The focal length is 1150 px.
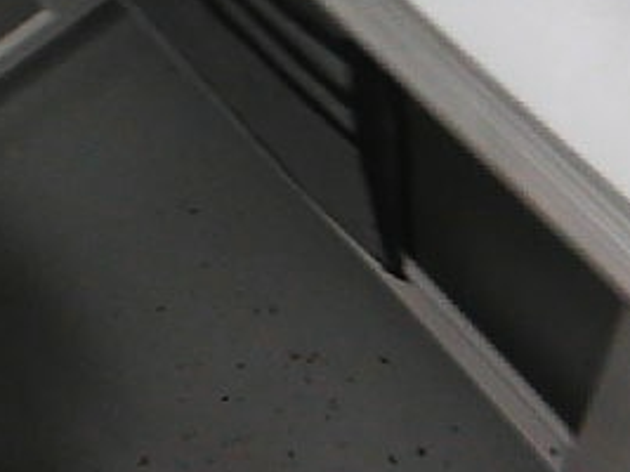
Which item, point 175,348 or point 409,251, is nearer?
point 409,251

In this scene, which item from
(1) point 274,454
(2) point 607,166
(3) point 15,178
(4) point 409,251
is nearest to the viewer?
(2) point 607,166

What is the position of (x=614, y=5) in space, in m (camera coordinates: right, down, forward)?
(0.072, -0.056, 0.282)

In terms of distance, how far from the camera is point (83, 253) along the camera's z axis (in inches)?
47.23

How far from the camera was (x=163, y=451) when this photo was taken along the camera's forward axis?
1.106 metres

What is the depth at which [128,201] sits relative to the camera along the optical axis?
1.216 metres

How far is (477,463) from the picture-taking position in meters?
1.066

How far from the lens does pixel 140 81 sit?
1.268m

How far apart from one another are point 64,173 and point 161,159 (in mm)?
106

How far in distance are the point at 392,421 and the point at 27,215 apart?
0.448 m

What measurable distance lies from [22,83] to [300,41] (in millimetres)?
832

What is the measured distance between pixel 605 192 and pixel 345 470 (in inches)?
32.22

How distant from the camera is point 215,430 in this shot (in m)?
1.109

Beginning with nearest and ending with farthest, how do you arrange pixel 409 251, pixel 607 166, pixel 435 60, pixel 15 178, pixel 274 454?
1. pixel 607 166
2. pixel 435 60
3. pixel 409 251
4. pixel 274 454
5. pixel 15 178

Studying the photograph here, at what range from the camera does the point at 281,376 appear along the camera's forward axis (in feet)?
3.681

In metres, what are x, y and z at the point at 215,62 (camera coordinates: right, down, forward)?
(-0.058, -0.102, 0.677)

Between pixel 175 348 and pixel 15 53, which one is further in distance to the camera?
pixel 15 53

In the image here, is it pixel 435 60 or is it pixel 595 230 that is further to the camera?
pixel 435 60

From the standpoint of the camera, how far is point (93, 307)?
3.855 ft

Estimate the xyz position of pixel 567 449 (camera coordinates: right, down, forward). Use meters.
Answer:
(0.143, 0.121, 0.656)

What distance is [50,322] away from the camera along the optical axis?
46.20 inches

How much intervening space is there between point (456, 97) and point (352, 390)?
0.814m

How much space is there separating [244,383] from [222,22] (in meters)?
0.582
